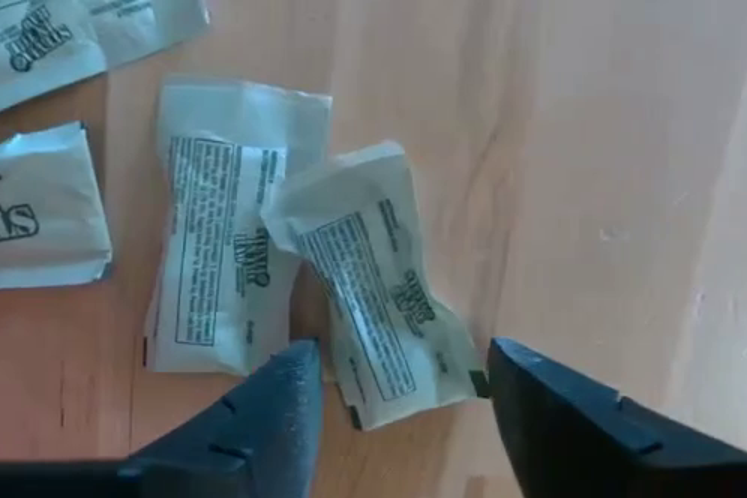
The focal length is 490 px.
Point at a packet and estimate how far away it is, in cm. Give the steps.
Location: (338, 215)
Endpoints: (325, 164), (416, 412)
Size in pixels = sqrt((416 - 325)^2 + (412 - 164)^2) = 264 px
Actual size ≈ 5.8 cm
Distance = focal length * actual size / size in pixels = 490 * 5.8 / 264 = 10.8 cm
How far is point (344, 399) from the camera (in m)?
0.11
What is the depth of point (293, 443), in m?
0.08
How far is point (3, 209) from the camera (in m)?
0.09
